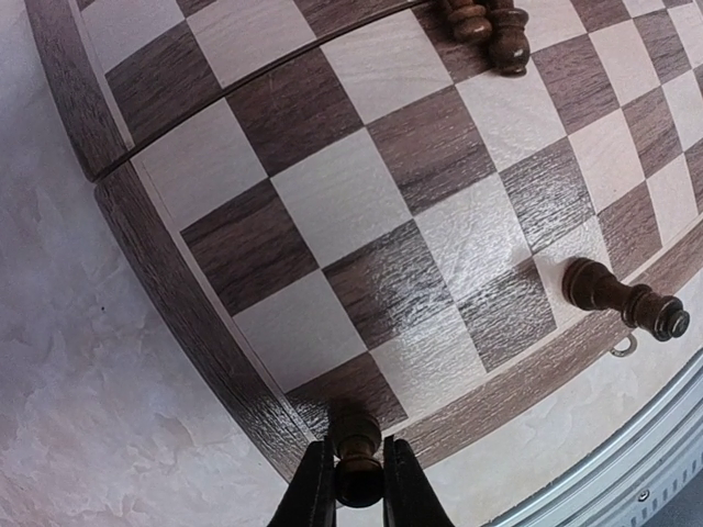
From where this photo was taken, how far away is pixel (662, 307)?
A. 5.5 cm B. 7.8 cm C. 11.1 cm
B
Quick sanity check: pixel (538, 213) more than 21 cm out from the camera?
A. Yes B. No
B
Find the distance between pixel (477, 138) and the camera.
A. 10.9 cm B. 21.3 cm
A
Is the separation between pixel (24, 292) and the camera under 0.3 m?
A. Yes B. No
A
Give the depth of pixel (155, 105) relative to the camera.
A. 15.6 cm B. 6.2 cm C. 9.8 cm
C
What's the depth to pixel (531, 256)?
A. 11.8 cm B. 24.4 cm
A
